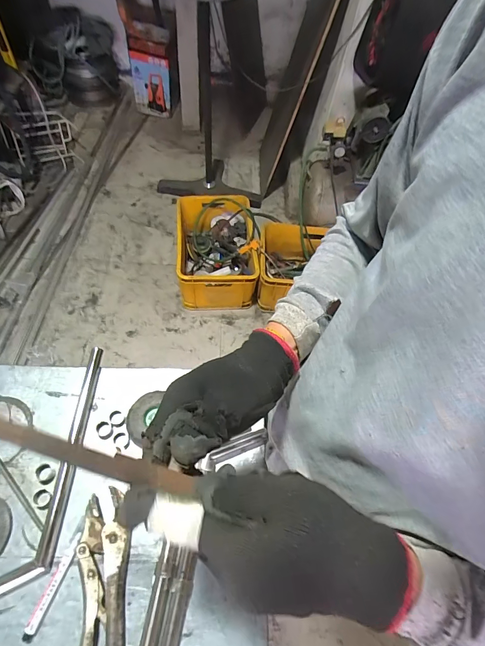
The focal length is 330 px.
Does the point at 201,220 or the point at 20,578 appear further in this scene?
the point at 201,220

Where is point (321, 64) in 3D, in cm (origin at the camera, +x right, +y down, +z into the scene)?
(35.4, -115.4, 149.9)

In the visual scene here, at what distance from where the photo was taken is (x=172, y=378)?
21.89 inches

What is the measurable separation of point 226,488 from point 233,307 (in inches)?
58.16

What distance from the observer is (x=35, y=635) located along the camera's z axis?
388 mm

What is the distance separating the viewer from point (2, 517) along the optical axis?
17.65 inches

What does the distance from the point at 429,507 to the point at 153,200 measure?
214.3 centimetres

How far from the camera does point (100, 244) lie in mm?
1846

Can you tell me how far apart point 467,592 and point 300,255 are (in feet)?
5.468

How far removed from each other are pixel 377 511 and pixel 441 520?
2.15 inches

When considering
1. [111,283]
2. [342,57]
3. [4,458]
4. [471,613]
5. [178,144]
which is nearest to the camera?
[471,613]

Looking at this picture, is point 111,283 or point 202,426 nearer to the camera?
point 202,426

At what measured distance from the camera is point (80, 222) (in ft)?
6.578

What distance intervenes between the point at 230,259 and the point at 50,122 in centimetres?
158.4

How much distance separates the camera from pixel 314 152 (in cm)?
166.8

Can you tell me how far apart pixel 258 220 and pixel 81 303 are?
1135mm

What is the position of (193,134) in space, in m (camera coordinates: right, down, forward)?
(-0.362, -1.383, 2.474)

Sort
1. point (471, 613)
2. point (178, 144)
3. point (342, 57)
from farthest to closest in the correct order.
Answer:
1. point (178, 144)
2. point (342, 57)
3. point (471, 613)

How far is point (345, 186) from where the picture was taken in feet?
5.439

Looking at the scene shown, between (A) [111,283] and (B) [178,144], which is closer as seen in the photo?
(A) [111,283]

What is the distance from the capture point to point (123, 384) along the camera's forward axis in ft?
1.764

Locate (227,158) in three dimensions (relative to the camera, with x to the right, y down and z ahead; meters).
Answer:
(-0.102, -1.168, 2.381)

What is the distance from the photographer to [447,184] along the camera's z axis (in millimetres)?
206
